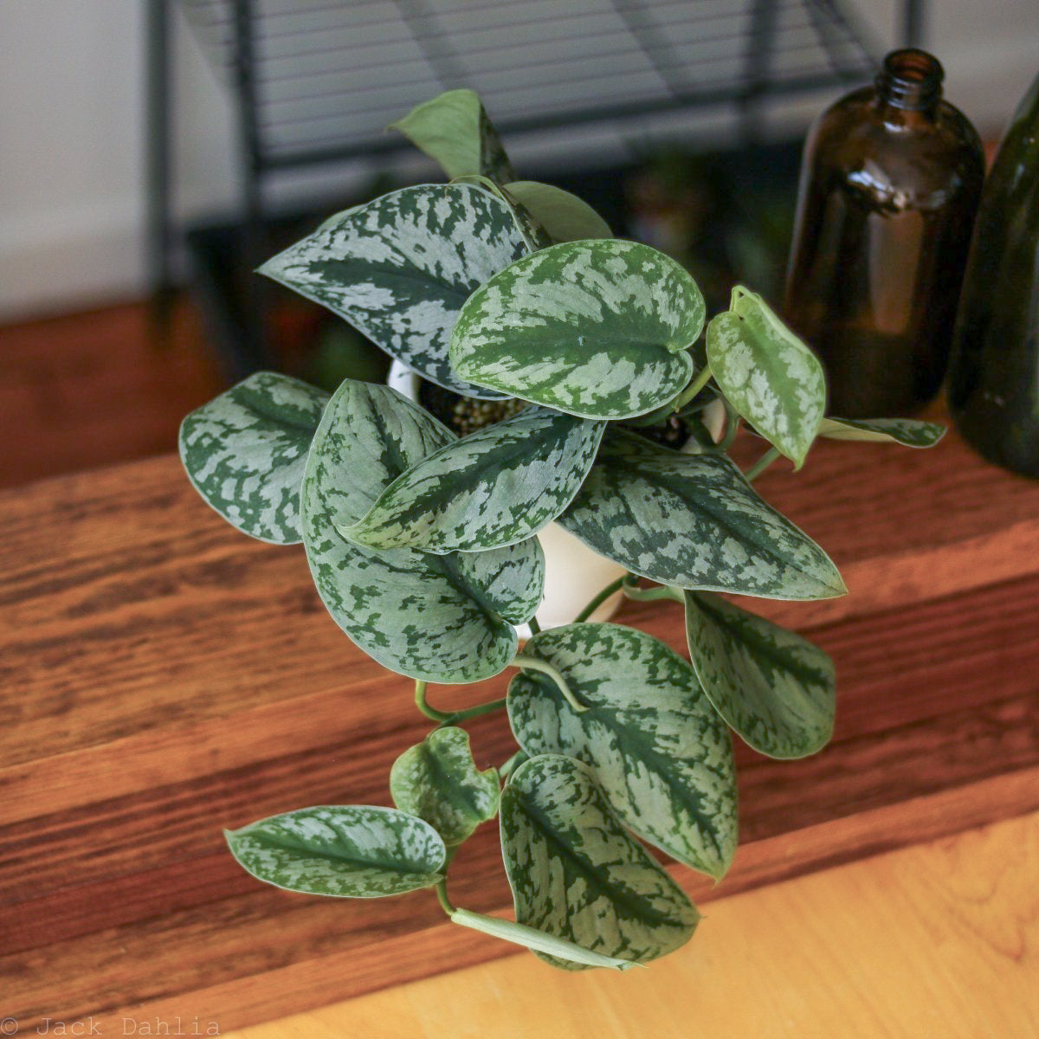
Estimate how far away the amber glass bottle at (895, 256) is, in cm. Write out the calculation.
Edges: (914, 47), (842, 418)
True size ≈ 15.6 cm
Size in pixels = √((914 − 842)² + (418 − 47)²) = 378 px
Focal length ≈ 2690 px
Distance = focal length × true size / size in pixels = 2690 × 15.6 / 378 = 111.0 cm
